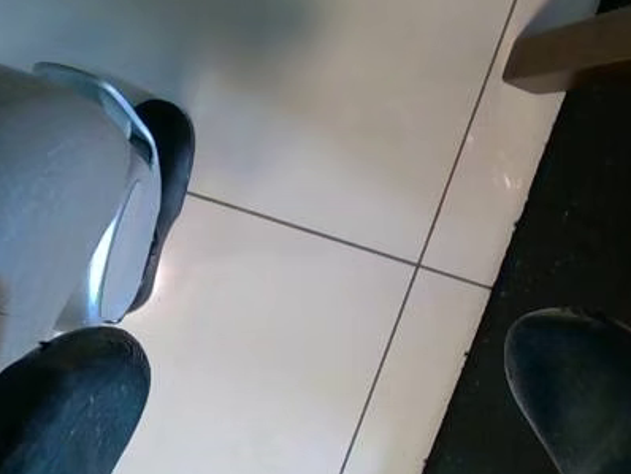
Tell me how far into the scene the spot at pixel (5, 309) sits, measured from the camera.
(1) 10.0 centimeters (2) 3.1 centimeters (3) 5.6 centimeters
(1)
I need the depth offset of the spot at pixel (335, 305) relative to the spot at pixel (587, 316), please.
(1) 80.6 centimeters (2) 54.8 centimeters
(2)
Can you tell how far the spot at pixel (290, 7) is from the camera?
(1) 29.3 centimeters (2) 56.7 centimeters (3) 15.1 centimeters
(2)
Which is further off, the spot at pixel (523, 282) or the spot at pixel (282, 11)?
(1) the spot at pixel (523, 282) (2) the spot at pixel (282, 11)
(1)
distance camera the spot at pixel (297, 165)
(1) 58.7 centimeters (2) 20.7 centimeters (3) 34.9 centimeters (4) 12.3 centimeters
(1)
